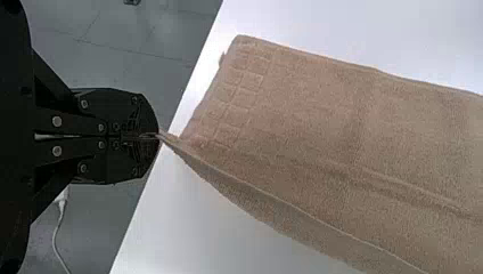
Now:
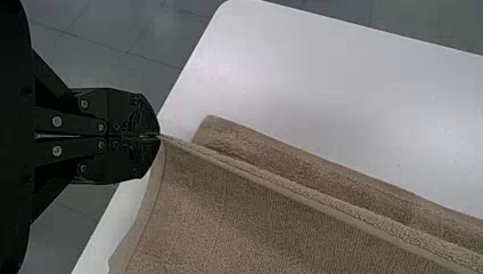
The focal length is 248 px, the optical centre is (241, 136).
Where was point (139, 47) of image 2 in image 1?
[148, 46]
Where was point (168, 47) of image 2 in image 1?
[174, 44]
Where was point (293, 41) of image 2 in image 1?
out of view
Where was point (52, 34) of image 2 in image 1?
[68, 42]
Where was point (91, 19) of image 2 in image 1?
[102, 26]
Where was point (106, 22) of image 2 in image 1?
[115, 27]
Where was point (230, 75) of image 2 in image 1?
[250, 18]
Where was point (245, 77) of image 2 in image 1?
[260, 18]
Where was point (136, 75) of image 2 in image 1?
[147, 71]
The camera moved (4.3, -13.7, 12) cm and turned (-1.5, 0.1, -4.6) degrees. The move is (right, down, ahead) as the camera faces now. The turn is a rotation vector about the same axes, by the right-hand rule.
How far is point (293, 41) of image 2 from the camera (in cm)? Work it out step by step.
Match in image 1: out of view, so can't triangulate
Depth by eye: about 31.3 cm
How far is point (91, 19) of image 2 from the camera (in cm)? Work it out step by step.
Match in image 1: (102, 26)
Lens distortion: small
With the camera's turn undone = (102, 26) rotated by (1.5, -0.1, 4.6) degrees = (109, 7)
Parallax in x = 109 - 91 = 18 px
Pixels from centre = 109 - 241 = -132 px
Depth = (focal length * move right - pixels from centre * move ahead) / parallax = (248 * 4.3 - (-132) * 12) / 18 = (1066.4 - (-1584)) / 18 = 2650.4 / 18 = 147.2 cm
